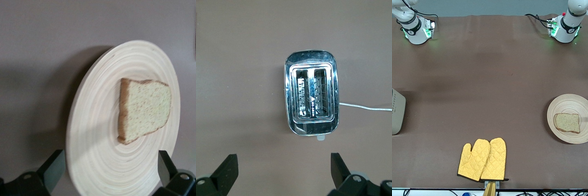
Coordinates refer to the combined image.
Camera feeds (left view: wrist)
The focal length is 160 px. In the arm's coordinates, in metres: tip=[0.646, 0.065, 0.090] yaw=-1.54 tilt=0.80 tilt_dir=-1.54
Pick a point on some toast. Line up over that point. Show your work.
Toast: pixel (146, 108)
Where the gripper would land: (80, 145)
Offset right in the image ~ 0.148 m
Offset up in the image ~ 0.031 m
Image right, in the arm's axes = (cos(yaw), sin(yaw)) = (cos(-1.54), sin(-1.54)) = (0.031, -1.000)
Image up, in the arm's axes = (-sin(yaw), cos(yaw)) = (1.000, 0.031)
Move = offset right * image right + offset up * image up = 0.148 * (0.031, -1.000) + 0.031 * (1.000, 0.031) = (0.036, -0.147) m
New position = tip + move = (0.646, 0.065) + (0.036, -0.147) = (0.682, -0.082) m
Length of the move = sqrt(0.036**2 + (-0.147)**2) = 0.151 m
Lined up before moving (within 0.02 m)? 0.151 >= 0.02, so no
